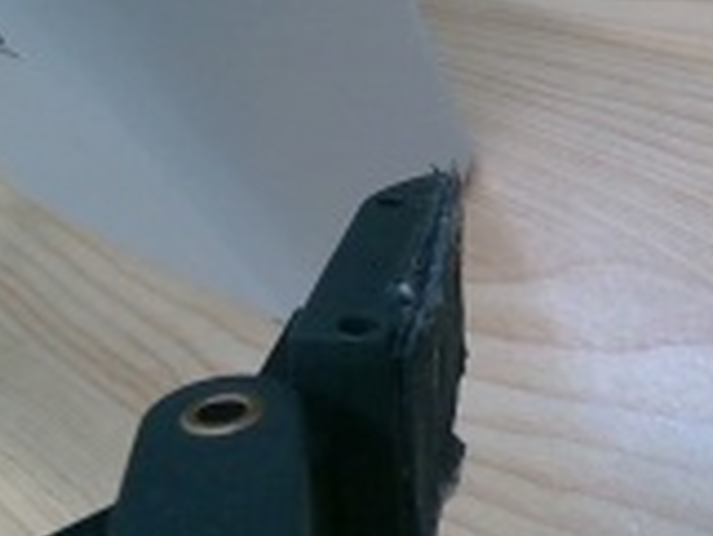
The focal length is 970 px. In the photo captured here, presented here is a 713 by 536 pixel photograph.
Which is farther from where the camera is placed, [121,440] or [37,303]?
[37,303]

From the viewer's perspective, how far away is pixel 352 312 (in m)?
0.08

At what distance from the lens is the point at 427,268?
0.294 ft

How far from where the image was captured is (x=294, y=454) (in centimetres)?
6.9

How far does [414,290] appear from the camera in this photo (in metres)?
0.09

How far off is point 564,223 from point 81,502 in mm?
125

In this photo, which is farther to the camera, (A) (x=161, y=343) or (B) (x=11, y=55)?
(A) (x=161, y=343)

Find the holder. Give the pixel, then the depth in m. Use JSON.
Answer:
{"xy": [99, 24], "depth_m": 0.161}

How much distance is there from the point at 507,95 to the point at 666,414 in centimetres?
10.7

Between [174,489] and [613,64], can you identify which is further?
[613,64]

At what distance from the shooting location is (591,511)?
18.2 centimetres

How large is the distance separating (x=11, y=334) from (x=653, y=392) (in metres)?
0.17

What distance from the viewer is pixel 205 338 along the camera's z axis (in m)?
0.25

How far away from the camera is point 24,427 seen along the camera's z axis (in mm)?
255

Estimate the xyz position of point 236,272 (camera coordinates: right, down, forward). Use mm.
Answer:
(-25, 1, 221)

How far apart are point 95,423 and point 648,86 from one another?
6.24 inches

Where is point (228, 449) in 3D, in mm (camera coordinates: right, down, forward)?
(-8, 12, 70)

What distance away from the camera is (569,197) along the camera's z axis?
228 mm
